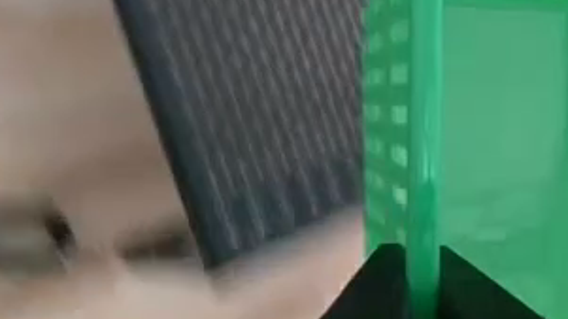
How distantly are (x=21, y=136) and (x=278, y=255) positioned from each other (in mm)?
176

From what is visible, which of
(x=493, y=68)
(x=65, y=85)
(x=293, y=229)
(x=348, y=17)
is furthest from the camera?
(x=65, y=85)

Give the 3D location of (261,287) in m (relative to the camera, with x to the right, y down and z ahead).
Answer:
(-0.015, 0.092, 0.442)

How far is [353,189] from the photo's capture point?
32.4cm

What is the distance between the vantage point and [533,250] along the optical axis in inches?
6.69

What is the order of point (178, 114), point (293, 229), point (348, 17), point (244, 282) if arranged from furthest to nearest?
1. point (244, 282)
2. point (348, 17)
3. point (293, 229)
4. point (178, 114)

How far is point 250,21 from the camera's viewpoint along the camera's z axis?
0.993 ft

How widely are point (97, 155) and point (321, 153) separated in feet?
0.507

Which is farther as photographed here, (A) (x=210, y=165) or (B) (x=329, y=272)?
(B) (x=329, y=272)

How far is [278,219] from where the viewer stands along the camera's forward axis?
297 millimetres

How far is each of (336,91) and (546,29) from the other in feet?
0.539

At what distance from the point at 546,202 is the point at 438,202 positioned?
98 millimetres

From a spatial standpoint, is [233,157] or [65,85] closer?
[233,157]

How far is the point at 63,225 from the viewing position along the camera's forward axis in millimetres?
377

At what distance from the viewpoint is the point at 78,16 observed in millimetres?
398

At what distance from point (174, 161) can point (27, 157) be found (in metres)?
0.136

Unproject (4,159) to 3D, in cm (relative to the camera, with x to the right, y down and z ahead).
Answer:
(-15.6, 0.0, 36.5)

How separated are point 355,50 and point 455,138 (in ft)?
0.588

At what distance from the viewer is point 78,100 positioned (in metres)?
0.391

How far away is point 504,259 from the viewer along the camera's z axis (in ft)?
0.555

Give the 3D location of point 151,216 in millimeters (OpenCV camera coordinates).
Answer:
(-83, 37, 406)

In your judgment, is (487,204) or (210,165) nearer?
(487,204)

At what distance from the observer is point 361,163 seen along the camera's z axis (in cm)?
32.9
